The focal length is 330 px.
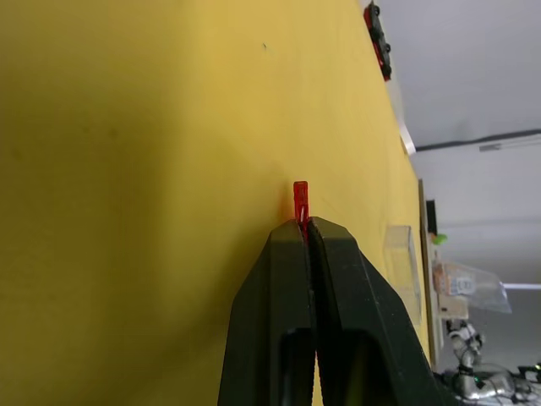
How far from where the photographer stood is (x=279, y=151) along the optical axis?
0.118 meters

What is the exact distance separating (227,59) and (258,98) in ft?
0.056

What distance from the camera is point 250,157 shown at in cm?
10.0

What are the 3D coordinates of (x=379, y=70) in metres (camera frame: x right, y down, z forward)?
(0.133, -0.162, 0.403)

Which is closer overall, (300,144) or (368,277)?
(368,277)

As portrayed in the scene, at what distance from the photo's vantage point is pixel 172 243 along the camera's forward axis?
71 millimetres

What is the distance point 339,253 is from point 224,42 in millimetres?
66

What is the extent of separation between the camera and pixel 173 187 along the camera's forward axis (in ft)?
0.238

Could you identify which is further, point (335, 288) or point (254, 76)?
point (254, 76)

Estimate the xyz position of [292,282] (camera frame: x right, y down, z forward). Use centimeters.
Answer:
(0.4, 1.5, 6.6)

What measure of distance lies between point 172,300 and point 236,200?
3.3 cm

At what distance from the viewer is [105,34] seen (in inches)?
2.46

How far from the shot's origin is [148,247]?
66 mm

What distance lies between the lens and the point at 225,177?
8.8cm

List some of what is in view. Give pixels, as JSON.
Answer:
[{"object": "clear cover", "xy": [404, 264]}]

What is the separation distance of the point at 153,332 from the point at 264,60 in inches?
3.59

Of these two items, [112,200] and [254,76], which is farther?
[254,76]

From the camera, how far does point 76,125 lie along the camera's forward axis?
2.24 inches
